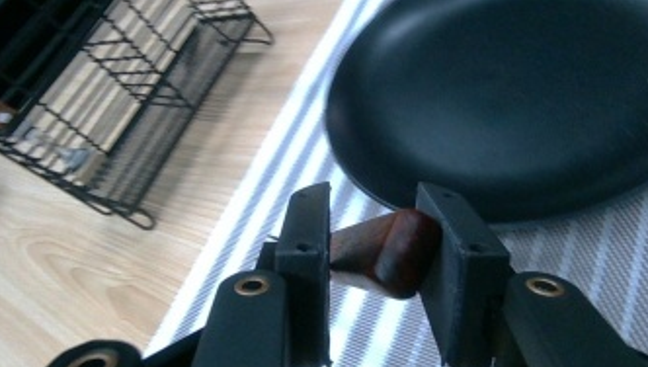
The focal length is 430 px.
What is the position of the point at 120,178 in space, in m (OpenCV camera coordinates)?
(-0.183, -0.004, 0.384)

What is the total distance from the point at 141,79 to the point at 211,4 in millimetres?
120

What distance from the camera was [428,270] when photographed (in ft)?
0.29

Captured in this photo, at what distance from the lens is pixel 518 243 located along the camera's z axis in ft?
0.66

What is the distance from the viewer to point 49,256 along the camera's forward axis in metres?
0.38

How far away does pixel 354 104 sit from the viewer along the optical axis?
278mm

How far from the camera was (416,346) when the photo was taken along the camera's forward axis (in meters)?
0.20

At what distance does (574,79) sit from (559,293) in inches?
7.97

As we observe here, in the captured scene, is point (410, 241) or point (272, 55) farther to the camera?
point (272, 55)

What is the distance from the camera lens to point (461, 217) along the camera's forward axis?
0.09 m

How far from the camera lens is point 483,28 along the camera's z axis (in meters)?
0.28

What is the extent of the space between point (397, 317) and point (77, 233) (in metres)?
0.31

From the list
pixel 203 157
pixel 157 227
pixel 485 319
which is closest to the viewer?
pixel 485 319

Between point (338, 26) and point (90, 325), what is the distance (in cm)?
30.4

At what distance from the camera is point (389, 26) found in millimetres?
305

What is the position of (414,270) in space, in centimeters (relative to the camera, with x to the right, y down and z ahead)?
(1.8, 1.8, 8.5)

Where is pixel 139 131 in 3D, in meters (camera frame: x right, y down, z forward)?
(-0.179, -0.050, 0.417)

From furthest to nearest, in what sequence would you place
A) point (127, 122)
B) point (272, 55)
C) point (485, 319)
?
point (127, 122) → point (272, 55) → point (485, 319)

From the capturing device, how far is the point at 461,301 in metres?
0.08

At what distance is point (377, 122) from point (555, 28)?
11.8 centimetres

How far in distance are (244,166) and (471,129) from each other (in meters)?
0.17

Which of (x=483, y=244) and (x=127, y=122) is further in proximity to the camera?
(x=127, y=122)
